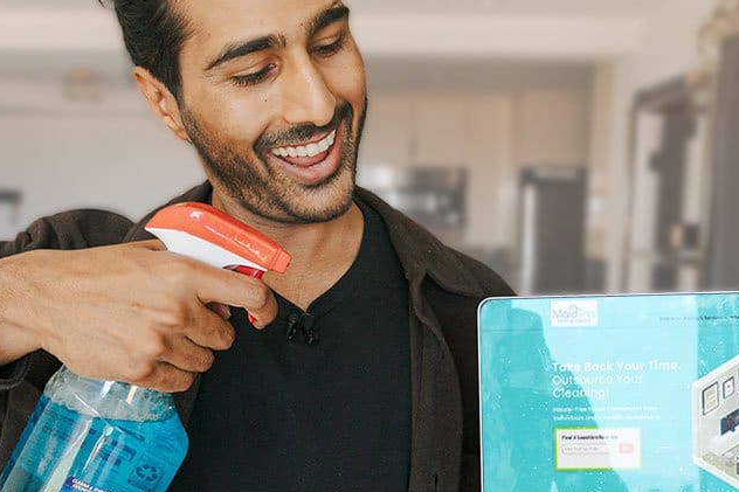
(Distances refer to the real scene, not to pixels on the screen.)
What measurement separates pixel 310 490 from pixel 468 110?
70.9 inches

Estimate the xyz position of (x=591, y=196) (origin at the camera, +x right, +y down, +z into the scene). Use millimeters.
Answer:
(624, -137, 2502)

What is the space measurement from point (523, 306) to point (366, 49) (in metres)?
1.71

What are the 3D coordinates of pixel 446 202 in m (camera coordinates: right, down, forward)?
(0.21, -0.12, 2.46)

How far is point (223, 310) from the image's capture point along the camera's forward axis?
639 mm

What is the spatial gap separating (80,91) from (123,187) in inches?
10.7

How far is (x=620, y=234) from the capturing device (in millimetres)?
2489

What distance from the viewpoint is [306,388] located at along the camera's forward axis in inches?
32.2

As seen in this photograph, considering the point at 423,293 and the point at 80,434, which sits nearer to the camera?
the point at 80,434

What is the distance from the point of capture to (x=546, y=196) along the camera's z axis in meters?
2.49

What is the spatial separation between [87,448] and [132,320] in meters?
0.13

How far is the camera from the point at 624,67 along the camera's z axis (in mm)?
2434

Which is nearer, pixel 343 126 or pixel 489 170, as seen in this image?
pixel 343 126

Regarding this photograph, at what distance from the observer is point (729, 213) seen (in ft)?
7.05

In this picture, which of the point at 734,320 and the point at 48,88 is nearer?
the point at 734,320

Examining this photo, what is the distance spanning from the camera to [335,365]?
2.73 ft

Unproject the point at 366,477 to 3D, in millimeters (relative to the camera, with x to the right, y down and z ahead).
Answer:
(-2, 210, 804)

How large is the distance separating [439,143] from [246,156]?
5.45ft

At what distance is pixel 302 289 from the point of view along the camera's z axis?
0.89m

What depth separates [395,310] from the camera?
2.87 ft

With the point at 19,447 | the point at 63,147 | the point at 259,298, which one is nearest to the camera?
the point at 259,298

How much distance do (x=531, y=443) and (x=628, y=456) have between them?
0.09 m

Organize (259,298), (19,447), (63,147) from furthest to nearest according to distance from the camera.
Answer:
(63,147) → (19,447) → (259,298)
